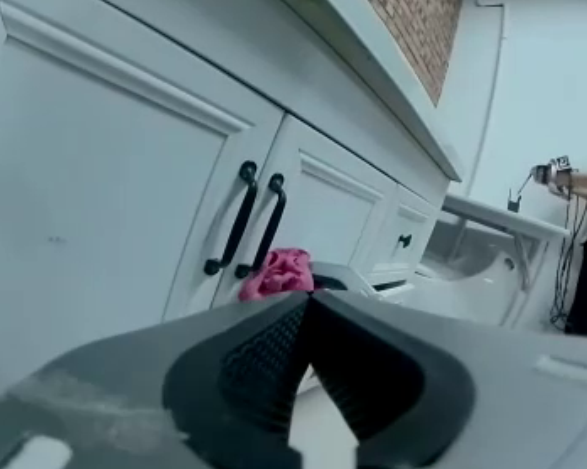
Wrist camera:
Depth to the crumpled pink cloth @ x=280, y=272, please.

roughly 297mm

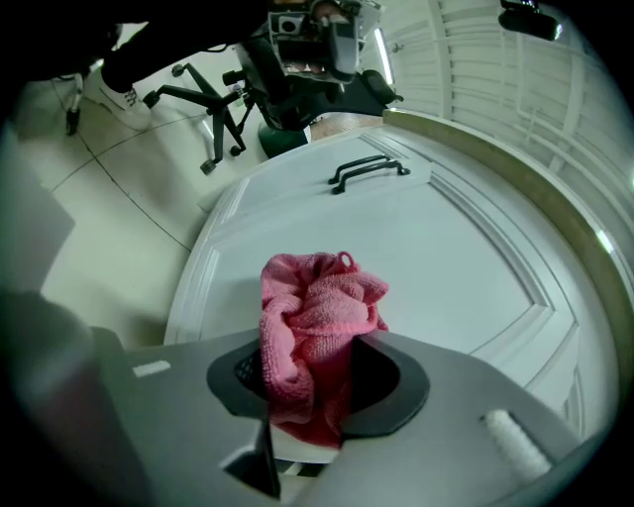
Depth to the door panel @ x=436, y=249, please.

roughly 119mm

